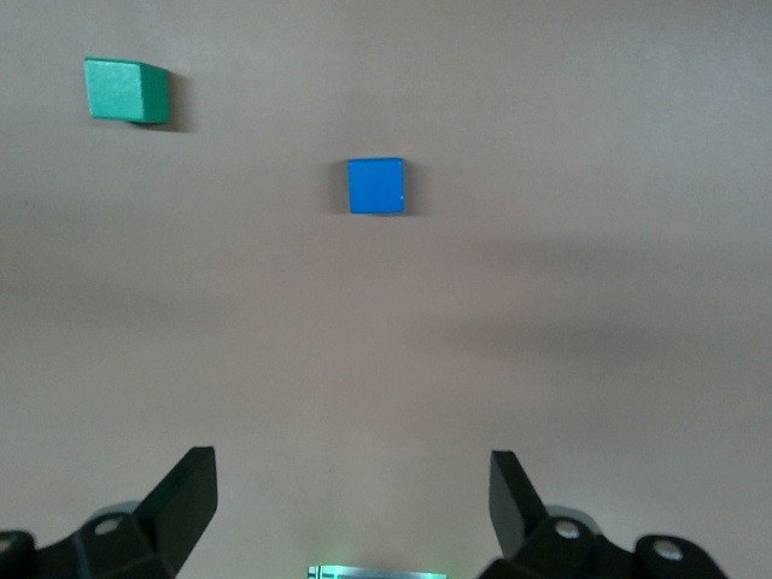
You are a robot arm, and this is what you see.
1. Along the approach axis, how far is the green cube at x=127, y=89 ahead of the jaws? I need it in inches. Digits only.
10.6
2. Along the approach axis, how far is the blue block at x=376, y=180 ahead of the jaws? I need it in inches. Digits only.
11.1
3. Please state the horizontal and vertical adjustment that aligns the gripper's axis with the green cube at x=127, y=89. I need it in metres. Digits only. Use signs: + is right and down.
-0.216, -0.207
